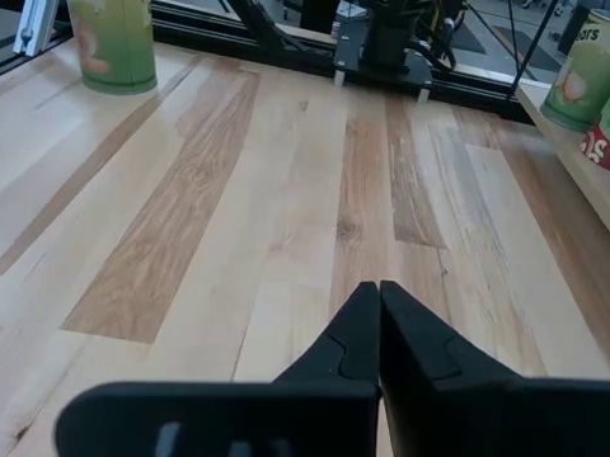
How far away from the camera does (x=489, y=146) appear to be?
44.7 cm

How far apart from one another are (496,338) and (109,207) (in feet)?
0.872

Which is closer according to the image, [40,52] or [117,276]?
[117,276]

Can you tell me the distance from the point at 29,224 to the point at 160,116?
0.540ft

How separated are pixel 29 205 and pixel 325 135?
251 millimetres

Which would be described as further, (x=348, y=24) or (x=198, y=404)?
(x=348, y=24)

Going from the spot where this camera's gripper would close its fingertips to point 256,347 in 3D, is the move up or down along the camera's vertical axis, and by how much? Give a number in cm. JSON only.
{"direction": "down", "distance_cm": 4.4}

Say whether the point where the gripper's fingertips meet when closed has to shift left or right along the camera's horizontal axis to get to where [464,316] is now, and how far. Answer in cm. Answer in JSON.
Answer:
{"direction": "right", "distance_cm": 8.4}

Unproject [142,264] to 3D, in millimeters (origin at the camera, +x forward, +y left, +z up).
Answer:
(254, 96, -22)

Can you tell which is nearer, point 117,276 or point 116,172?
point 117,276

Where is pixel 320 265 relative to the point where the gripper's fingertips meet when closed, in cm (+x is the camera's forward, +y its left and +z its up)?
(16.5, 0.7, -0.6)

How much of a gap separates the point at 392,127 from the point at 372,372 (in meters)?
0.416

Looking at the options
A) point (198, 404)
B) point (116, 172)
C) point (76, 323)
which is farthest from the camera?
point (116, 172)

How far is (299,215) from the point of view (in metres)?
0.311

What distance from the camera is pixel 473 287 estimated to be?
0.277 meters

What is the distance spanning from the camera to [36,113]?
0.364 metres

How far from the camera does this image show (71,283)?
0.776ft

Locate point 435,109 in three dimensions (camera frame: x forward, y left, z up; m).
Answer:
(0.500, -0.161, 0.146)

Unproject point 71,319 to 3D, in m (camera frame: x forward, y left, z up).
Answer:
(0.220, 0.119, -0.047)

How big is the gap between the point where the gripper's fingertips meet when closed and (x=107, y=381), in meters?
0.151

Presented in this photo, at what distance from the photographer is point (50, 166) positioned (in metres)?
0.312

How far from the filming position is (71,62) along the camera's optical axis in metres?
0.446

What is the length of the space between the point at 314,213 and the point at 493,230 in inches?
5.89

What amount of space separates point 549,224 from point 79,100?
438 millimetres

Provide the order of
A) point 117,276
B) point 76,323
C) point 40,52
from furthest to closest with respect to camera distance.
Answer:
point 40,52 → point 117,276 → point 76,323

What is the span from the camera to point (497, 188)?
383 mm

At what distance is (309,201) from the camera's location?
12.80 inches
